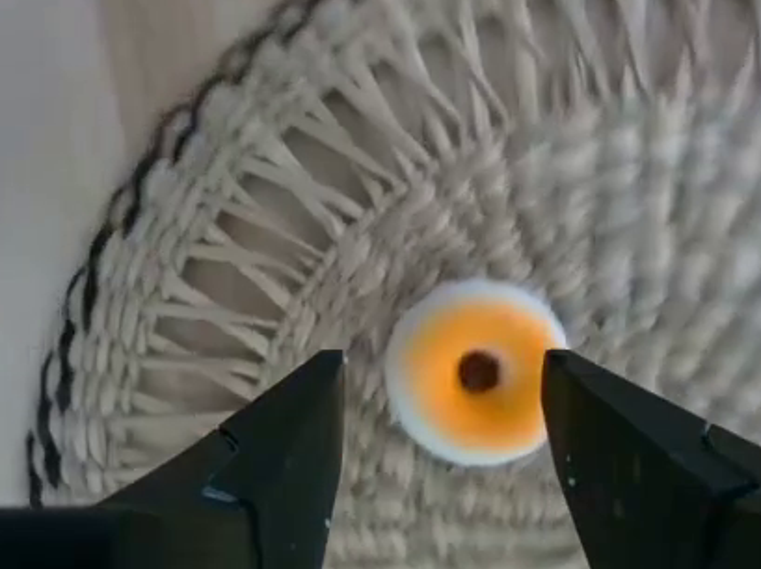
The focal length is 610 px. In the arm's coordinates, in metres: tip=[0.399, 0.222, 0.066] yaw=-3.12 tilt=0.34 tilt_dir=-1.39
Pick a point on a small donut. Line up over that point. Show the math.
Small donut: pixel (473, 337)
Where the gripper would land: (450, 346)
Offset right in the picture ≈ 0.005 m
Offset up in the picture ≈ 0.003 m
Picture right, in the arm's axes = (cos(yaw), sin(yaw)) = (cos(-3.12), sin(-3.12)) = (-1.000, -0.022)
Picture up, in the arm's axes = (-sin(yaw), cos(yaw)) = (0.022, -1.000)
Move = offset right · picture right + offset up · picture up = 0.005 · (-1.000, -0.022) + 0.003 · (0.022, -1.000) = (-0.005, -0.003) m
Goal = tip + move = (0.399, 0.222) + (-0.005, -0.003) = (0.394, 0.219) m
Length of the move = √((-0.005)² + (-0.003)²) = 0.006 m
Lined up to begin with (within 0.02 m)? 0.006 < 0.02, so yes
